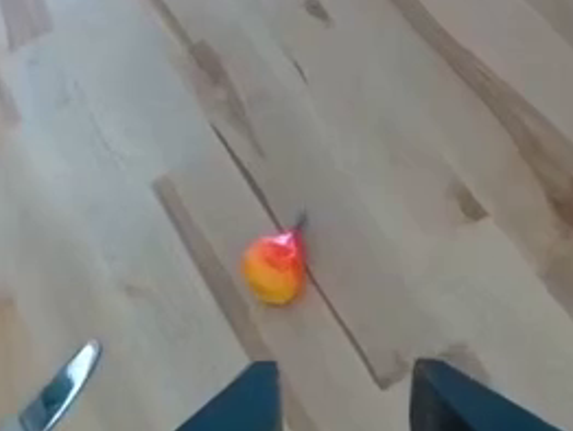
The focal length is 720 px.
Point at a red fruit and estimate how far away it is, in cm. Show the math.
Location: (272, 268)
Opposite edges: (270, 234), (279, 306)
Apparent size = sqrt((279 - 270)**2 + (306 - 234)**2) = 73 px
Real size ~ 3.3 cm
Depth = focal length * real size / apparent size = 720 * 3.3 / 73 = 32.5 cm
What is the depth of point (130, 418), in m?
0.330
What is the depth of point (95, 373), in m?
0.341
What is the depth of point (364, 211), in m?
0.348
